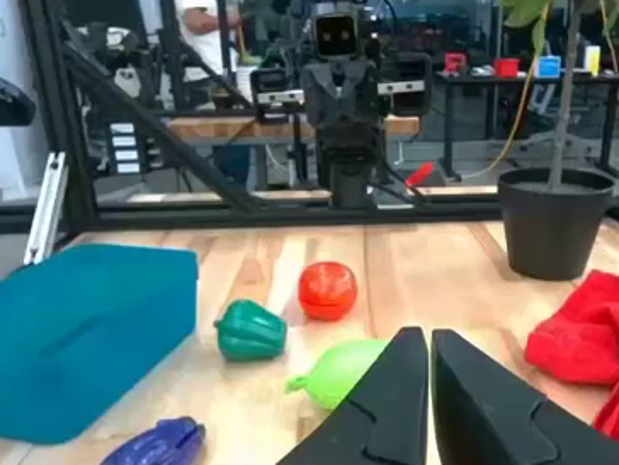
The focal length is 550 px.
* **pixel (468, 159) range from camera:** 462.2 centimetres.
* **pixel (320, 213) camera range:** 75.8 centimetres.
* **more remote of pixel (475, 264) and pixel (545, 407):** Pixel (475, 264).
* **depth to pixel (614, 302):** 40.3 centimetres.
